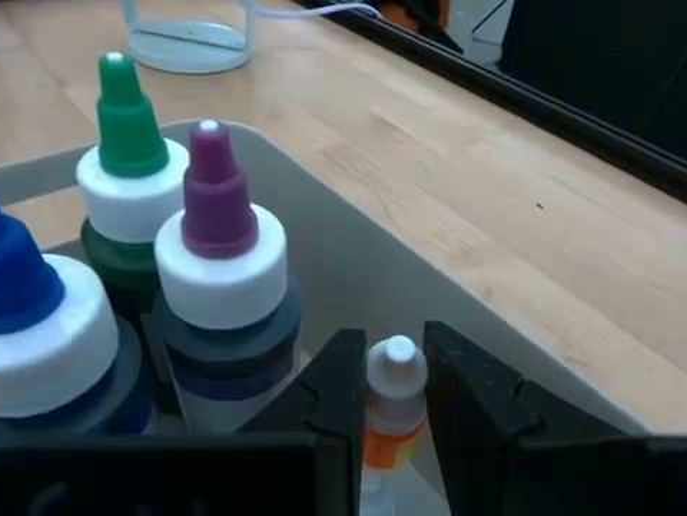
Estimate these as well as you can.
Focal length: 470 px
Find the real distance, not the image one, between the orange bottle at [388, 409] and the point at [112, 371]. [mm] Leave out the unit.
55
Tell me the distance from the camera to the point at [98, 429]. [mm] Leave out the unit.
85
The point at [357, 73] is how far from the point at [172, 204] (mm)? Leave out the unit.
355
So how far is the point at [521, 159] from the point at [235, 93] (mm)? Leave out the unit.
225
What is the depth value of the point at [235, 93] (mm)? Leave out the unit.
367
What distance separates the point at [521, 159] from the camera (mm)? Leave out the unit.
341
